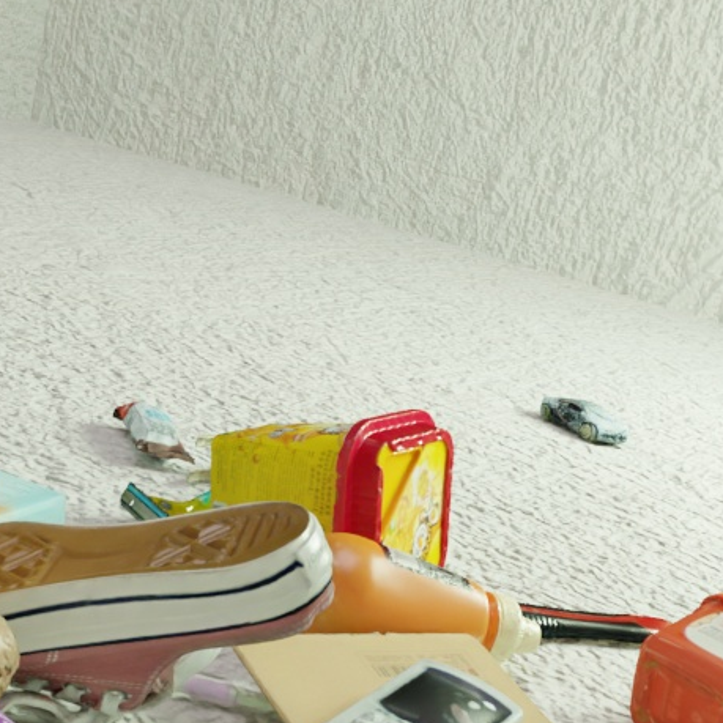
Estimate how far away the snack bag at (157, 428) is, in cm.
106.9
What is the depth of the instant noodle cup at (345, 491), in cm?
87.7
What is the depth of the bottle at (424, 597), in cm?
79.2
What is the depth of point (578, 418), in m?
1.446
